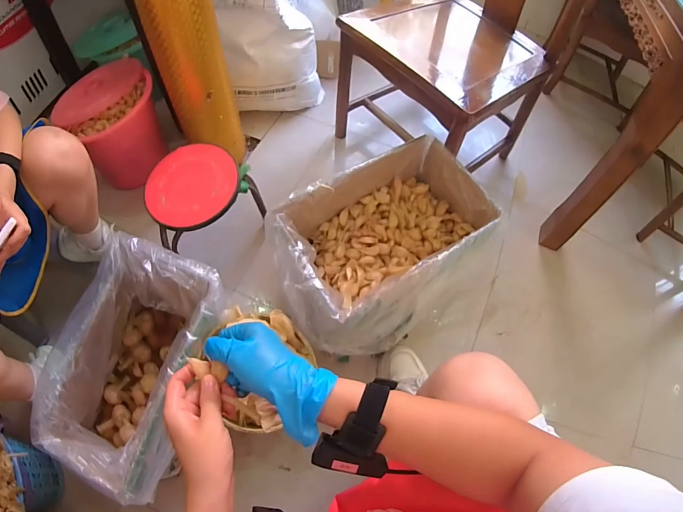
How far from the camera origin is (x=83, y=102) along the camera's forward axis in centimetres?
83.4

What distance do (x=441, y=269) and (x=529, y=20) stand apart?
1.35 m

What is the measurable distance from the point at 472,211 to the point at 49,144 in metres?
0.81

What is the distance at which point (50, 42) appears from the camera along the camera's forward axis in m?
0.96

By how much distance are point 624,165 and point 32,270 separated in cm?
122.0

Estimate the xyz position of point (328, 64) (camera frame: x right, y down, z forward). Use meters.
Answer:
(-0.042, -0.642, 1.198)

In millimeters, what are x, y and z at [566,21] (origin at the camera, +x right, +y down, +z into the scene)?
(510, -518, 652)

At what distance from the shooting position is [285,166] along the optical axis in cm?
112.4

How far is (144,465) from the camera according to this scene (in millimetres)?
508

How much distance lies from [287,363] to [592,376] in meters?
0.85

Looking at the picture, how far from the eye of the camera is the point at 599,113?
1.13 meters

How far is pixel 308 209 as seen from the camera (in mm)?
738

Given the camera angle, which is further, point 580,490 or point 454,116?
point 454,116

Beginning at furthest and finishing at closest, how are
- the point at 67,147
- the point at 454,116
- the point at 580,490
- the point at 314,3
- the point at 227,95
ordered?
the point at 314,3 > the point at 227,95 > the point at 454,116 > the point at 67,147 > the point at 580,490

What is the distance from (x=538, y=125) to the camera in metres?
1.14

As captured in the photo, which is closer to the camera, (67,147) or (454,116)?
(67,147)

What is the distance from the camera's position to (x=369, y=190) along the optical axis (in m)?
0.83

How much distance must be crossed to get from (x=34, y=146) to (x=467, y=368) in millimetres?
711

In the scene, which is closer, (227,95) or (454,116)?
(454,116)

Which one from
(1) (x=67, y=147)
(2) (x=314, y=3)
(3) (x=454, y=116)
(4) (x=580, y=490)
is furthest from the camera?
(2) (x=314, y=3)

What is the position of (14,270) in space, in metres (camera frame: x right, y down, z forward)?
(-0.627, 0.036, 0.557)

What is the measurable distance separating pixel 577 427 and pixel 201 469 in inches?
34.38

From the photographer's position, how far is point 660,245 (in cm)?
99.5
